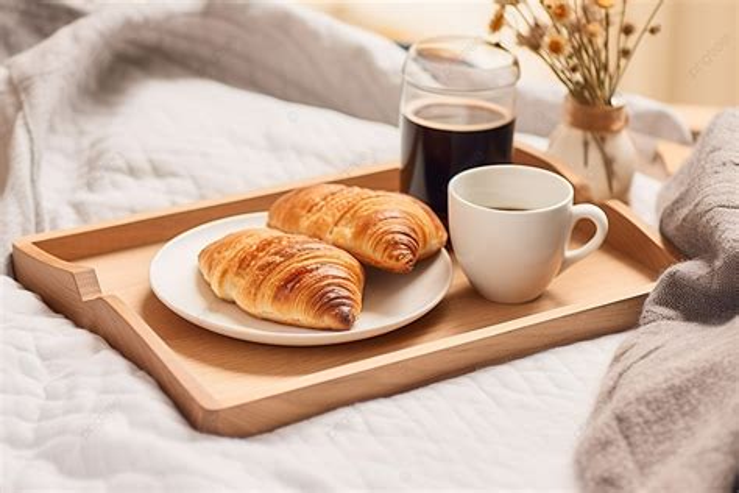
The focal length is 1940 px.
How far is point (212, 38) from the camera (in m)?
1.75
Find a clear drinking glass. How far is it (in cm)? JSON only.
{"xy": [454, 113], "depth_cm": 145.0}
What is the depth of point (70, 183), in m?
1.57
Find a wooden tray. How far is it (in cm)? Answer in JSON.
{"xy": [321, 372], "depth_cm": 121.5}
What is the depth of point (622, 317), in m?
1.31
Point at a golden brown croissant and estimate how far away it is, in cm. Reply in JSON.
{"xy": [364, 223], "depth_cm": 133.1}
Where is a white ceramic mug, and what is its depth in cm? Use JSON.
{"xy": [516, 231], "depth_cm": 131.2}
